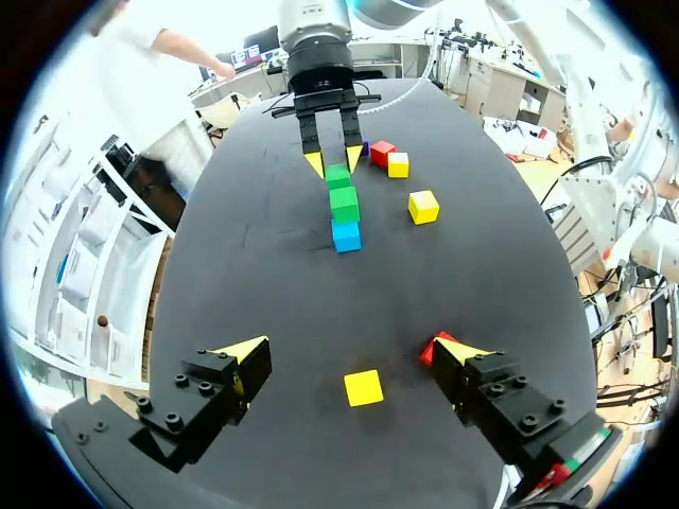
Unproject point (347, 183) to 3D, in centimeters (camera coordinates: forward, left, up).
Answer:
(26.4, 0.3, 9.3)

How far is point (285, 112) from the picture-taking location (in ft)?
0.76

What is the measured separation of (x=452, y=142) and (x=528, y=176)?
5.541 feet

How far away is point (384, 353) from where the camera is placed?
215 millimetres

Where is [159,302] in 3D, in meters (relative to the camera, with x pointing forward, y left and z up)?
(0.274, 0.324, -0.073)

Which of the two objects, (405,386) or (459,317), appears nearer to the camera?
(405,386)

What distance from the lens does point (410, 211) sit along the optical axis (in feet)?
0.97

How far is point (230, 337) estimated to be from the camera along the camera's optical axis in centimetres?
23.8

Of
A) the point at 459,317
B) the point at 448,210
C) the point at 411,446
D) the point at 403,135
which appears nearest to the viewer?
the point at 411,446

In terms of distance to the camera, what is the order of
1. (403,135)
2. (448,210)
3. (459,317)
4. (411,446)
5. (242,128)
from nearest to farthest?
(411,446) → (459,317) → (448,210) → (403,135) → (242,128)

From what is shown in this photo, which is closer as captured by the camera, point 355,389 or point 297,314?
point 355,389

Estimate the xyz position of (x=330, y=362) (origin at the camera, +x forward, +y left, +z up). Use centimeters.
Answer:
(21.6, 2.0, -10.7)

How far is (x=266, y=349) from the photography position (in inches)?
4.20

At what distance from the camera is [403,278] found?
0.827ft

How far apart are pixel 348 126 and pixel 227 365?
28.1 centimetres

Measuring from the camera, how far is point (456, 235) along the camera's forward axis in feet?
0.89

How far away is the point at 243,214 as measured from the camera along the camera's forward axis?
13.17 inches

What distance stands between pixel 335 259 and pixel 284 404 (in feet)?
0.60

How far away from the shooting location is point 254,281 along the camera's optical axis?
27.2cm

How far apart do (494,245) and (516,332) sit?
119mm

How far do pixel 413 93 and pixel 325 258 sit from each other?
0.58m

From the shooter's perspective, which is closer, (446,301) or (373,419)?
(373,419)

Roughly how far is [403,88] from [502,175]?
0.45 m
